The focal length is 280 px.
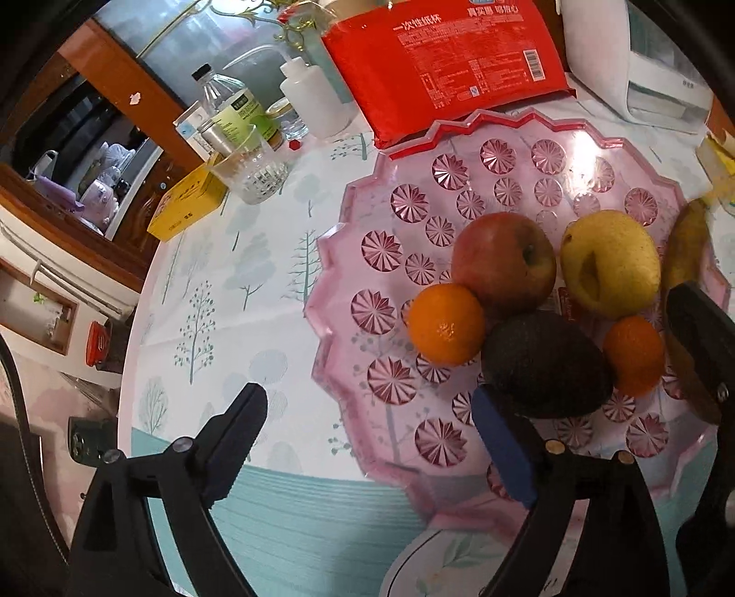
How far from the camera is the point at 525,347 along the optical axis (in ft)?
0.374

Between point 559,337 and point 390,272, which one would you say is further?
point 390,272

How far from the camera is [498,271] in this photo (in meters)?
0.136

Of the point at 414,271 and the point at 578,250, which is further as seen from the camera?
the point at 414,271

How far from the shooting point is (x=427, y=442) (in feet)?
0.406

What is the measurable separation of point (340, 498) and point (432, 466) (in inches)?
4.00

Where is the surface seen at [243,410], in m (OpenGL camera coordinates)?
(-0.043, -0.035, -0.088)

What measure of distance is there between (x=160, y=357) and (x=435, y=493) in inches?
14.92

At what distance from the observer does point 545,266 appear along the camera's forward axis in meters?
0.134

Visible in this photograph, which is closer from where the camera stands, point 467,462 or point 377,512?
point 467,462

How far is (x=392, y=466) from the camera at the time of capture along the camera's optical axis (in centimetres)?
10.9

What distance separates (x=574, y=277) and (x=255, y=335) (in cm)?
26.4

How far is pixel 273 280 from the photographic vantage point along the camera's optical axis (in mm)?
273

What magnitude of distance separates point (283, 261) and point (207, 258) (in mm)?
151

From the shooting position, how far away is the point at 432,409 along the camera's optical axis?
0.462ft

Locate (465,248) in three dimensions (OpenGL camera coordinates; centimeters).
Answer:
(5.6, 3.5, -15.0)

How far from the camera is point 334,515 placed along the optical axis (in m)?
0.169

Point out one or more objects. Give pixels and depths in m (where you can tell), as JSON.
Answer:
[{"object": "pink scalloped plastic tray", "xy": [349, 221], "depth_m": 0.175}, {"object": "yellow pear", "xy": [609, 262]}, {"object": "dark avocado", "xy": [547, 365], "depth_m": 0.108}, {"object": "glass", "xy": [253, 175]}, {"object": "red apple", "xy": [503, 262], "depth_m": 0.135}, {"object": "yellow tin", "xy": [184, 202], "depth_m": 0.366}]
